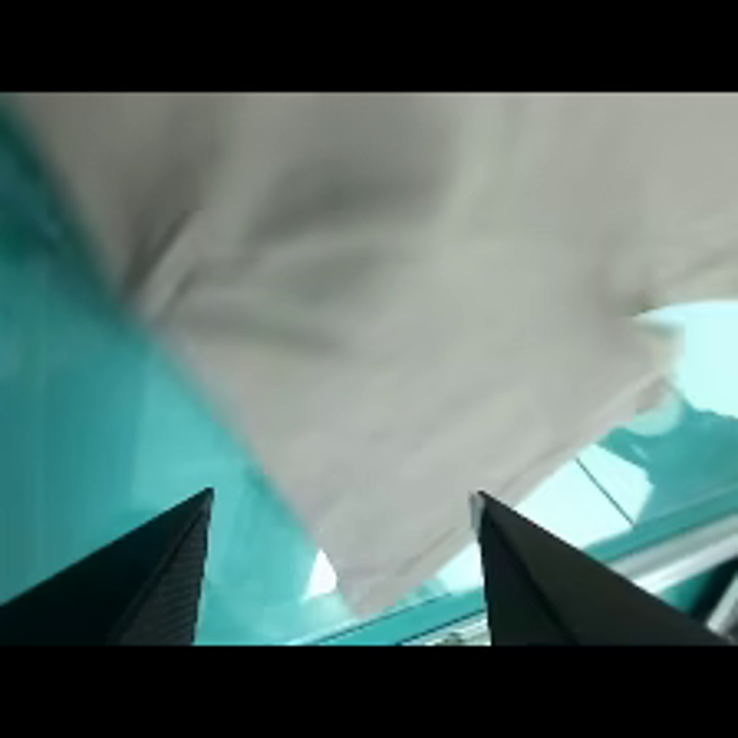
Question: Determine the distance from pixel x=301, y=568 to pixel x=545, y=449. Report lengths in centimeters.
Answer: ~12.4 centimetres.

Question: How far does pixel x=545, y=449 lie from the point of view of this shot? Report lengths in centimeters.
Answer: ~36.1 centimetres.

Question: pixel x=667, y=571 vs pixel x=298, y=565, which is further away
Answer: Pixel x=667, y=571.

